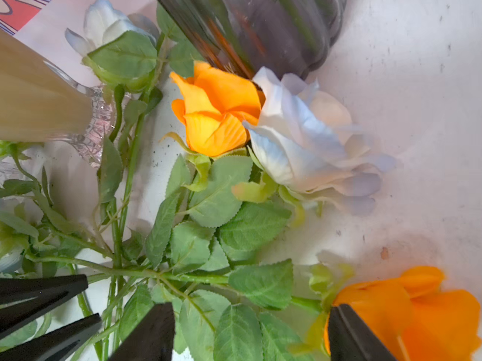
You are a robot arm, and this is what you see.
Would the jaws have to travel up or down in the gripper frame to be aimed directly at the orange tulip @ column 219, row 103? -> Move up.
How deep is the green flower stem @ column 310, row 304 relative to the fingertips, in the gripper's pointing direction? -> 3.9 centimetres along the approach axis.
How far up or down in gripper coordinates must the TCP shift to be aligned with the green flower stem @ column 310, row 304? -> It's 4.3 centimetres down in the gripper's frame.
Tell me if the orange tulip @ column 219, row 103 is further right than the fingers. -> no
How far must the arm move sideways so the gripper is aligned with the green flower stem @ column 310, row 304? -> Close to 3.2 centimetres to the right.
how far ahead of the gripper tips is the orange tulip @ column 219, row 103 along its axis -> Something like 9.7 centimetres.
